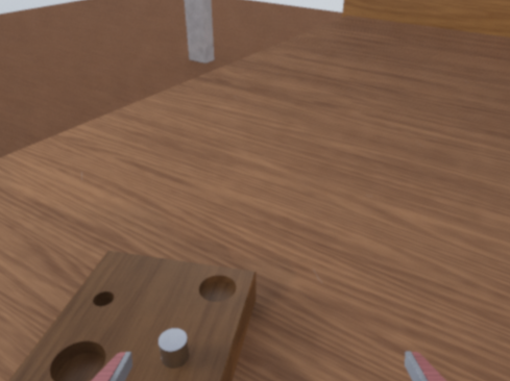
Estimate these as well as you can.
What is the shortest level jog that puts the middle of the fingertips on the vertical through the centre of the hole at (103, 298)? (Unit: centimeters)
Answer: ~9.2 cm
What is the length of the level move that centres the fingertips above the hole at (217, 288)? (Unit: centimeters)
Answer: ~6.1 cm
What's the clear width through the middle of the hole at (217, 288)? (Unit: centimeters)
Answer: ~1.8 cm
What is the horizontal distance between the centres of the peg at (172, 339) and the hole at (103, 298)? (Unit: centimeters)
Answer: ~5.1 cm
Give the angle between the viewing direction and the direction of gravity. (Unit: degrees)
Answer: ~57 degrees
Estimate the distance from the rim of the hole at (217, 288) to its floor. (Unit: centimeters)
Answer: ~0.5 cm
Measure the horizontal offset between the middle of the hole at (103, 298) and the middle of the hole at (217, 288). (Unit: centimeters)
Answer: ~5.4 cm
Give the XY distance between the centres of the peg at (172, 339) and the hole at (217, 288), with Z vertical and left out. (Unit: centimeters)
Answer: ~4.2 cm
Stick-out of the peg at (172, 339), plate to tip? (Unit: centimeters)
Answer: ~1.1 cm
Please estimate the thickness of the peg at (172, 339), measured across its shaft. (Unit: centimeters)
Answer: ~1.1 cm
